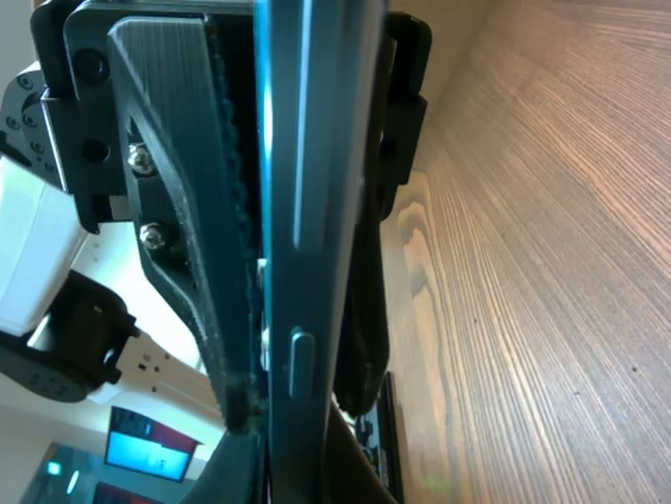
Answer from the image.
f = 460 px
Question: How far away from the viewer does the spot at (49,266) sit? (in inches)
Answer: 11.3 inches.

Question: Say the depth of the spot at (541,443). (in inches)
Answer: 13.7 inches.

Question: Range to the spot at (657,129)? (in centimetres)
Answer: 34.1 centimetres.

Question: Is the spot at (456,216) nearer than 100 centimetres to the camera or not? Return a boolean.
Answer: True

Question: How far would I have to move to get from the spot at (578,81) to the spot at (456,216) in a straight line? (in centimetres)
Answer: 20.8 centimetres.

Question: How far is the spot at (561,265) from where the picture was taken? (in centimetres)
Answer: 38.9 centimetres.

